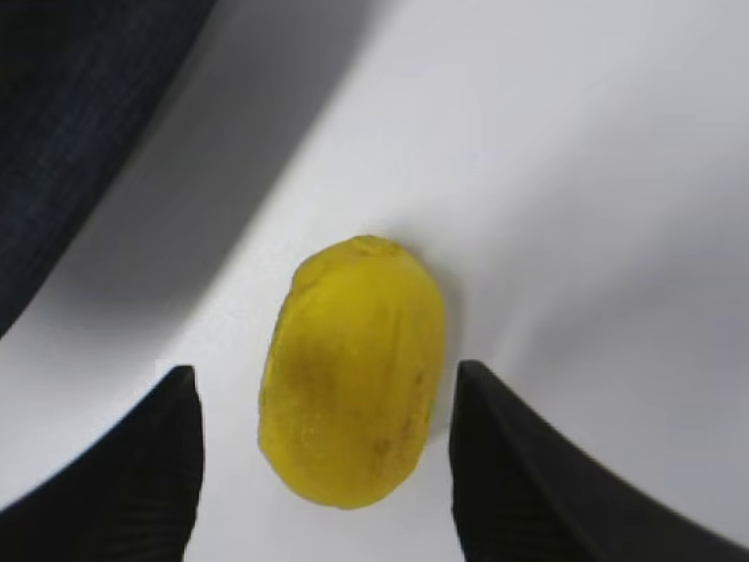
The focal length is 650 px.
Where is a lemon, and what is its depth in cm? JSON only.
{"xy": [351, 367], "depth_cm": 15.2}
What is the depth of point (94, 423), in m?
0.219
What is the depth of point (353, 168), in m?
0.197
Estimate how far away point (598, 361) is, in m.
0.181
